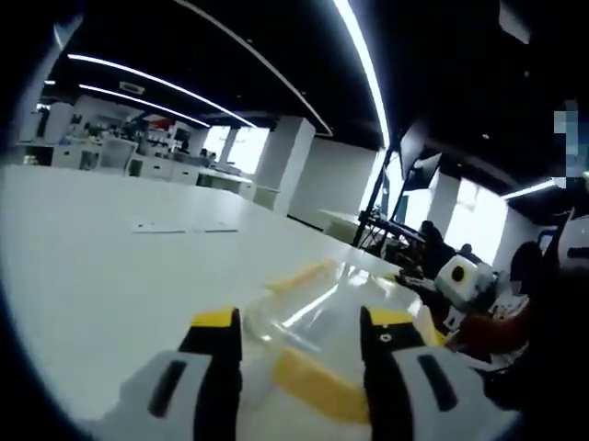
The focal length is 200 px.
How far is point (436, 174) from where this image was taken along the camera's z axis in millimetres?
3866

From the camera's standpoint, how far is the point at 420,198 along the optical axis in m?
4.094

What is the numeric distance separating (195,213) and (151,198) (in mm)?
165

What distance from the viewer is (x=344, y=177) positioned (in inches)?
193.33

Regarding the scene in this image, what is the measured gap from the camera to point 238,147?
5.683 m

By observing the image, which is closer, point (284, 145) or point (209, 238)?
point (209, 238)

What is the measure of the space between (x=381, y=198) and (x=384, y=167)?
16.3 centimetres

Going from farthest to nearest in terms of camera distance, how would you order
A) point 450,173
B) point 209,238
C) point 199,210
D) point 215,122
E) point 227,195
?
1. point 215,122
2. point 450,173
3. point 227,195
4. point 199,210
5. point 209,238

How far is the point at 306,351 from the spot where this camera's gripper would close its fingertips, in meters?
0.103

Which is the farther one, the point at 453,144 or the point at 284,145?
the point at 284,145

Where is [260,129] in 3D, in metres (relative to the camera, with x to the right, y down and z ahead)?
(-1.125, -2.766, 5.378)

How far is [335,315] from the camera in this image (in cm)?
25.2

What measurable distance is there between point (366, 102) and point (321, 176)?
2.498 m

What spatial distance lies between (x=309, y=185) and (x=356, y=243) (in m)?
4.408

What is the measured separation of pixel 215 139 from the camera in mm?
5997

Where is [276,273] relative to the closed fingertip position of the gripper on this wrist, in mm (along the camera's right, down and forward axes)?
(-36, 47, 220)

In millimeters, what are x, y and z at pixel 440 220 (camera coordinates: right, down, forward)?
(3506, 28, 3830)

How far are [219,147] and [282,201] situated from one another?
3.299 metres

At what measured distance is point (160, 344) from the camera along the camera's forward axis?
109 mm

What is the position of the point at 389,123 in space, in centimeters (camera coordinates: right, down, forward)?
(177.3, -186.0, 310.5)

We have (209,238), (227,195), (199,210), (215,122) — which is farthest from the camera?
(215,122)

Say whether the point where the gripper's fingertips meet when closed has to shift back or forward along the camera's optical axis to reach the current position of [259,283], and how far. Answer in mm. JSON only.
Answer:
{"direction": "forward", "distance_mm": 162}

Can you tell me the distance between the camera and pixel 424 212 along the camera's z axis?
4.039 m

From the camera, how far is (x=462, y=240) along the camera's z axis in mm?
3491

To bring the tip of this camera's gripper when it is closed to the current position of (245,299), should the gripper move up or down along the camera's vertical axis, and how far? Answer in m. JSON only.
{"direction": "down", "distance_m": 0.055}

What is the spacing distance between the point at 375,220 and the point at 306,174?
4669 millimetres
